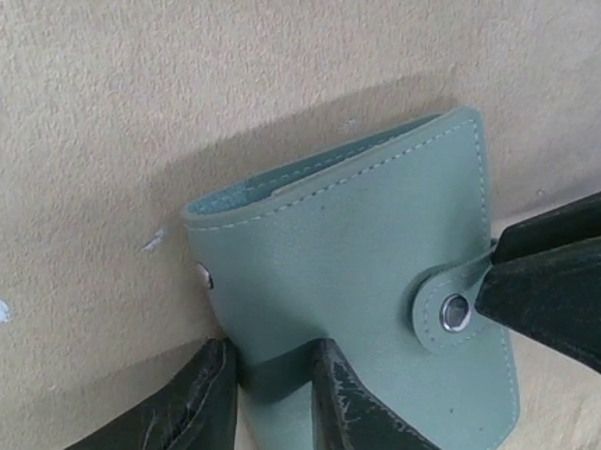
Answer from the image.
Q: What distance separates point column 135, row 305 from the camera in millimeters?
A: About 140 mm.
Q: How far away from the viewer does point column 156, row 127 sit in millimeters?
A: About 132 mm.
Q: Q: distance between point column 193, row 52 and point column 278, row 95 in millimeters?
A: About 22 mm.
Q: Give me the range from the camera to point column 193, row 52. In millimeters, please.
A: About 131 mm.
